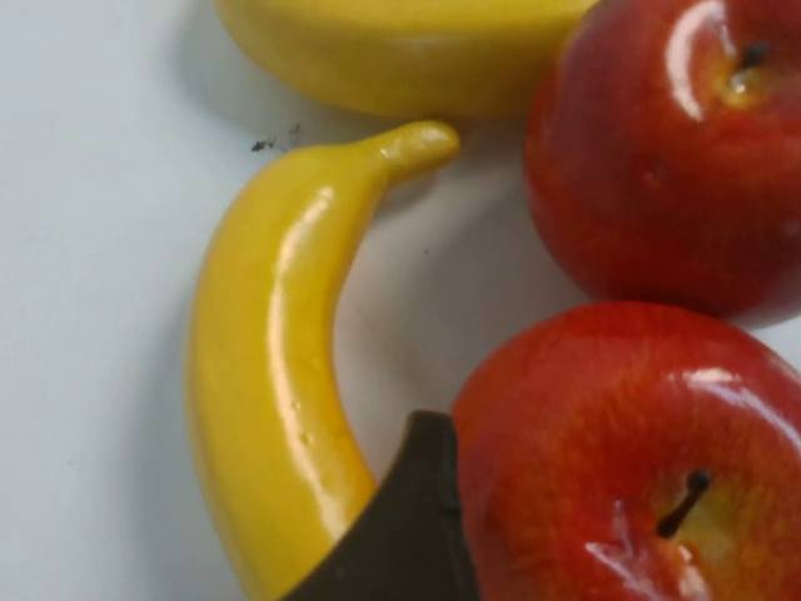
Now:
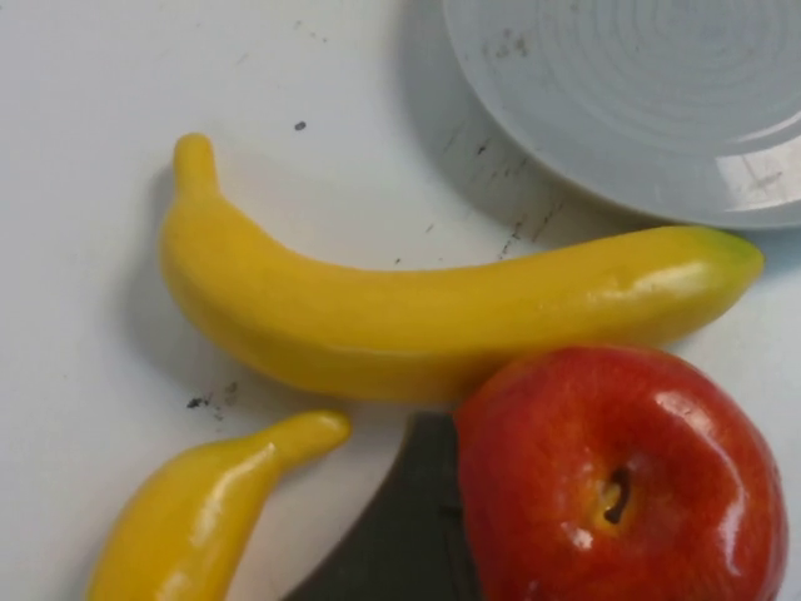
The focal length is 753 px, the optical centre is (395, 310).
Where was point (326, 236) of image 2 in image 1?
out of view
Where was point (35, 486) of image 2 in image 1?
[101, 234]
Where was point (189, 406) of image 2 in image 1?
[254, 149]
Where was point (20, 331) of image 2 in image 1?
[74, 90]
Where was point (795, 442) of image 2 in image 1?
out of view
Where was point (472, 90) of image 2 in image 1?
out of view
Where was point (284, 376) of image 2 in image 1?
[356, 81]
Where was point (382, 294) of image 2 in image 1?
out of view
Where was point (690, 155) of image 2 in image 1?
out of view
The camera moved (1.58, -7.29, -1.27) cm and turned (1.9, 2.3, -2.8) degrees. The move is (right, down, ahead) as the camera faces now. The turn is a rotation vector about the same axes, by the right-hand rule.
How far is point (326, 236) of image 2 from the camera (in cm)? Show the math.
In image 1: out of view, so can't triangulate
Depth by eye ≈ 25.5 cm
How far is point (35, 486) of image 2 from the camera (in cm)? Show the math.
In image 1: (101, 234)
Lens distortion: small
Without the rotation = (101, 234) rotated by (-1.9, -2.3, 2.8) degrees = (70, 243)
Disparity in y = 243 − 486 = -243 px
Pixels from centre = 243 − 310 = -67 px
Depth = (focal length × move down − pixels from centre × move ahead) ÷ disparity = (753 × (-7.29) − (-67) × (-1.27)) ÷ (-243) = (-5489.37 − 85.09) ÷ (-243) = -5574.46 ÷ (-243) = 22.9 cm
